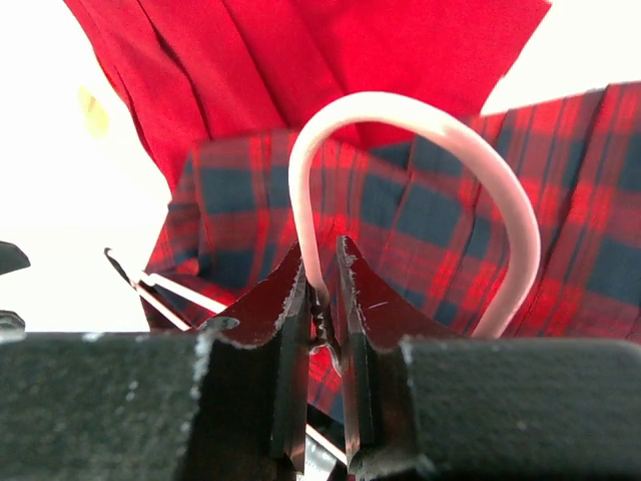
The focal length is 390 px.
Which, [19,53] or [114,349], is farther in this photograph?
[19,53]

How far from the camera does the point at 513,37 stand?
39.2 cm

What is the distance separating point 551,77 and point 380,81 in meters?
0.177

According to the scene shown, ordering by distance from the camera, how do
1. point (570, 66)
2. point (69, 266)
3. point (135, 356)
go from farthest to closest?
point (69, 266)
point (570, 66)
point (135, 356)

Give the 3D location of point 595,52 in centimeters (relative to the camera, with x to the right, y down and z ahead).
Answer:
(28.7, -17.4, 38.0)

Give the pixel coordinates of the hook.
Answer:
(401,105)

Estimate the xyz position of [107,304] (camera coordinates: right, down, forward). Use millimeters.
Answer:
(-250, 94, 469)

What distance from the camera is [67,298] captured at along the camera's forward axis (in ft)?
1.614

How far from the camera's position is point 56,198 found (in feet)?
1.850

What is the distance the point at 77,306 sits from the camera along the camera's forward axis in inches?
19.02

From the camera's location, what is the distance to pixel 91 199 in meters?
0.538

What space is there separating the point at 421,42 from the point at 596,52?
0.178 m

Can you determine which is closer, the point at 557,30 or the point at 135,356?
the point at 135,356

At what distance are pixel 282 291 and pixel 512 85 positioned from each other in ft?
1.316

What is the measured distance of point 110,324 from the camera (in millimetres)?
456

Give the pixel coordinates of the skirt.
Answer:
[431, 221]

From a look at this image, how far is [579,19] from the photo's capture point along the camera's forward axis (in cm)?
39.8

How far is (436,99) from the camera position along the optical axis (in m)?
0.405

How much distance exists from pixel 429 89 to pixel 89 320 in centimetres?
47.7
